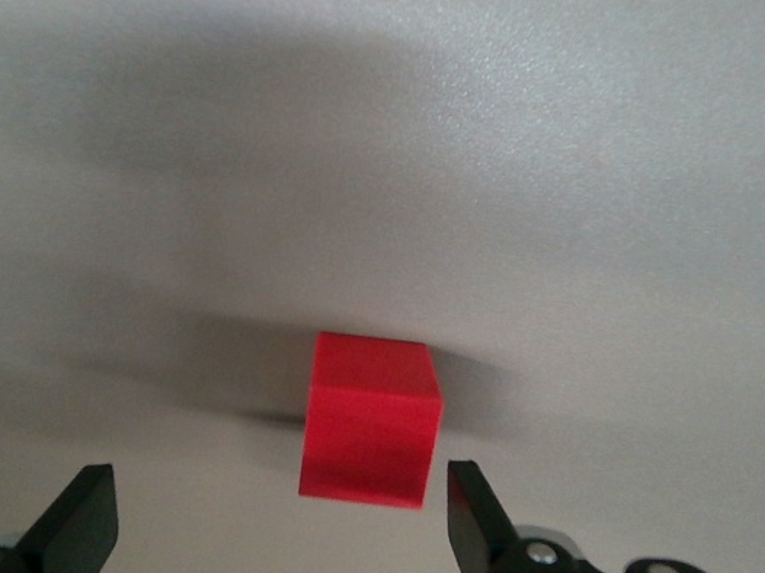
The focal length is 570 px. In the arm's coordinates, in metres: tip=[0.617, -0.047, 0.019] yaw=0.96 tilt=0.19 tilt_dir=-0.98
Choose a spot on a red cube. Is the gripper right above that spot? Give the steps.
Red cube: at (375, 399)
Where the gripper would land: (289, 431)
Gap right in the picture: about 0.026 m
Gap up in the picture: about 0.031 m
Picture right, in the arm's axes = (cos(yaw), sin(yaw)) = (cos(0.96), sin(0.96)) = (0.574, 0.819)
Picture up, in the arm's axes = (-sin(yaw), cos(yaw)) = (-0.819, 0.574)
Move = gap right * picture right + gap up * picture up = 0.026 * (0.574, 0.819) + 0.031 * (-0.819, 0.574) = (-0.010, 0.039) m
New position = tip + move = (0.617, -0.047) + (-0.010, 0.039) = (0.607, -0.008) m
Distance to move = sqrt((-0.010)^2 + 0.039^2) = 0.040 m
Lined up (within 0.02 m)? 0.040 >= 0.02, so no
